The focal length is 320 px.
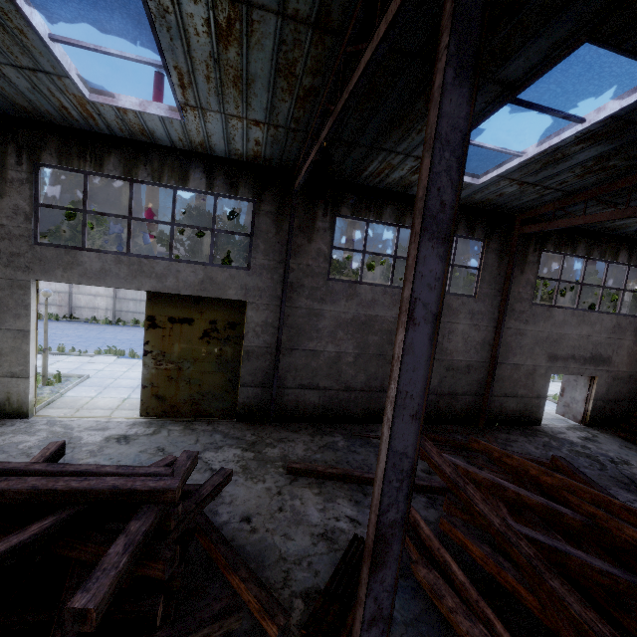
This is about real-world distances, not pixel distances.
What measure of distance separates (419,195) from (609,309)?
65.5m

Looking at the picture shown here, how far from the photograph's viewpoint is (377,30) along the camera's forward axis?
341 centimetres

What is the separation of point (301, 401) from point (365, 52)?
905 cm

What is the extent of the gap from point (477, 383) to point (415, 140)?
28.9 ft

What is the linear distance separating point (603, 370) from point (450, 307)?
7886 millimetres

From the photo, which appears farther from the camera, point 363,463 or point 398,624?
point 363,463

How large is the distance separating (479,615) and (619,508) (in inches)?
128

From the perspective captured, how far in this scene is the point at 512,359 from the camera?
39.9 ft

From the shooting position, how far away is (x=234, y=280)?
31.3ft

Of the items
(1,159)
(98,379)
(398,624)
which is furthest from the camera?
(98,379)

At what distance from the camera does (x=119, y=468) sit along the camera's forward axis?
171 inches

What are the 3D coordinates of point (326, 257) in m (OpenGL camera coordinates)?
(0.27, 1.94, -10.07)

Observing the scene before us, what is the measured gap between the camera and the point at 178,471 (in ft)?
15.6

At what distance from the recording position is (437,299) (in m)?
2.13

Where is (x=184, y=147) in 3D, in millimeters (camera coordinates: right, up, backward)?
(-3668, 4677, -8727)

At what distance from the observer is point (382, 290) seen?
10.6 meters

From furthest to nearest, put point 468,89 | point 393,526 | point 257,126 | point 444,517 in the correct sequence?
point 257,126
point 444,517
point 393,526
point 468,89

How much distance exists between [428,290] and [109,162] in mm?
9768

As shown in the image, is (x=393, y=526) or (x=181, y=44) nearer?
(x=393, y=526)

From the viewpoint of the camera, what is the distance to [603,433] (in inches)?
510

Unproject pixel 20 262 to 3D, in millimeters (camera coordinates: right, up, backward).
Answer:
(-7795, 1470, -8328)

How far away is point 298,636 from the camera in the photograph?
14.0 feet

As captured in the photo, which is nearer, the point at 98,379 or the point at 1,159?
the point at 1,159
